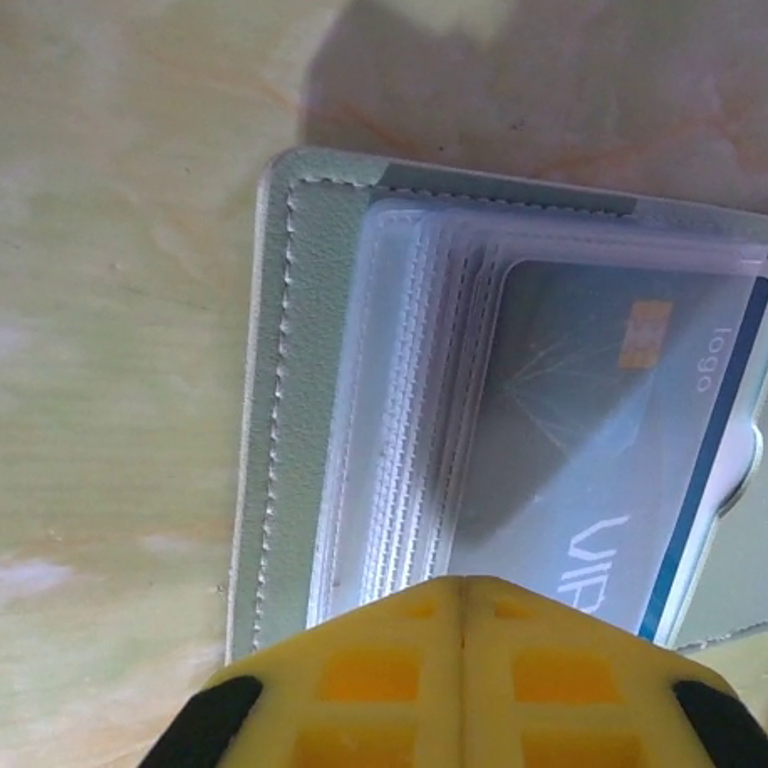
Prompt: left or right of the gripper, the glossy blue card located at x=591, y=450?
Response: Right

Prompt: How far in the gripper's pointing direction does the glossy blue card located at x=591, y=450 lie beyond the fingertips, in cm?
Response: Roughly 1.6 centimetres

